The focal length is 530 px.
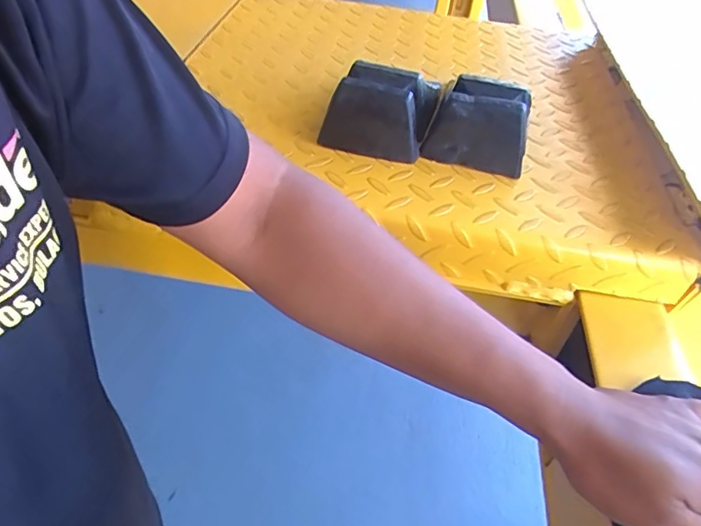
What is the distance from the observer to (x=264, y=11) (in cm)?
72.5

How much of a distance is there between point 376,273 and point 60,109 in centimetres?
19.2

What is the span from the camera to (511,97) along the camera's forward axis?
0.460 meters

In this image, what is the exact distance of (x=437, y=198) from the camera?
1.495 ft

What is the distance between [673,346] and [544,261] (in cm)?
13.0

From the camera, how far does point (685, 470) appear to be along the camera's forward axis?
0.958ft

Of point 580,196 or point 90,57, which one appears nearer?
point 90,57

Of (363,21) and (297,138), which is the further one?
(363,21)

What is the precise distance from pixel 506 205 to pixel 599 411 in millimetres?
196

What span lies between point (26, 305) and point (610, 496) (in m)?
0.317

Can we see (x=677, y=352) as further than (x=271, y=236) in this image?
Yes

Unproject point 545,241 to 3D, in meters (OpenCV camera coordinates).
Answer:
(0.161, -0.018, 0.434)

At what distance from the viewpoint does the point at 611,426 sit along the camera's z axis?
0.314 metres

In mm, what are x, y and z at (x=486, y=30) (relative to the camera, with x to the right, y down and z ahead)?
(198, -339, 766)

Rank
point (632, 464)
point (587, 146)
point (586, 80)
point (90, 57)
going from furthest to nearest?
point (586, 80)
point (587, 146)
point (632, 464)
point (90, 57)

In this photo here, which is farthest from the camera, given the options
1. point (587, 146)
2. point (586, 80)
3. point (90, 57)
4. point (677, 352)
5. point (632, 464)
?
point (586, 80)

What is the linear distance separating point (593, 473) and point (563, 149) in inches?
13.17

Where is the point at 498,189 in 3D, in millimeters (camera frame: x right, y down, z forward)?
(133, -66, 473)

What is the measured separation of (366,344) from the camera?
0.359 metres

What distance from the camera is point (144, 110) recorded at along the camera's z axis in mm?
261

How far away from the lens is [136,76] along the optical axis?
258 millimetres

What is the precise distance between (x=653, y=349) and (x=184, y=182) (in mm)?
393

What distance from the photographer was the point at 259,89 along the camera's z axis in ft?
1.898
